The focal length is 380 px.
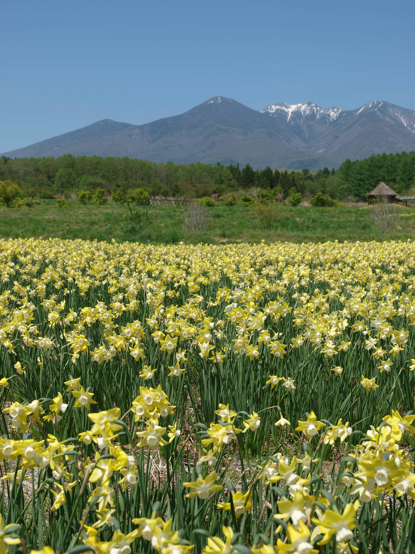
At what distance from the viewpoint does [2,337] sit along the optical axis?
2.89 meters

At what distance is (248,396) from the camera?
289cm

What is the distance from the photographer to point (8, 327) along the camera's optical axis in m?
2.92

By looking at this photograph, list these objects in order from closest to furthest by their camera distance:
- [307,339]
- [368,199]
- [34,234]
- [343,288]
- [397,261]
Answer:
[307,339] → [343,288] → [397,261] → [34,234] → [368,199]

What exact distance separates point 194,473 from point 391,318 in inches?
105

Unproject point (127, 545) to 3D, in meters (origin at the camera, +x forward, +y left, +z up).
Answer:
(1.03, 0.22, -0.74)

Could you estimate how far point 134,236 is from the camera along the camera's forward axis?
18875 millimetres

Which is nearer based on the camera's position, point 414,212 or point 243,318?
point 243,318

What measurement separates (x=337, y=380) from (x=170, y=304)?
2967mm

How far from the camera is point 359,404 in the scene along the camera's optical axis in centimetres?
275

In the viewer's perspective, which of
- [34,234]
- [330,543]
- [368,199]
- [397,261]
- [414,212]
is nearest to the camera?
[330,543]

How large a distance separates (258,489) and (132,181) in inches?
3232

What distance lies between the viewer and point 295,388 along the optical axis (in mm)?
2848

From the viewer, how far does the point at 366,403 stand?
8.97 ft

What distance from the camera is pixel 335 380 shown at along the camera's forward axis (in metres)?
3.03

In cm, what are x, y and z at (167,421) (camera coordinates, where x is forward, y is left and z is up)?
(253, 27, -97)

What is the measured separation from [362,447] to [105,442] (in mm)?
990

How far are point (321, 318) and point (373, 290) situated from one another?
5.45 ft

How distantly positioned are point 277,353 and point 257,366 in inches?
12.6

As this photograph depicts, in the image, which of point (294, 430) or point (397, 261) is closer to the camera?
point (294, 430)

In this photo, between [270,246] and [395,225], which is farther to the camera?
[395,225]

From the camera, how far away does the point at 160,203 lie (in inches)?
2142

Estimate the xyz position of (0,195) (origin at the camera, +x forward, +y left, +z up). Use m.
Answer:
(40.09, 22.10, 8.70)
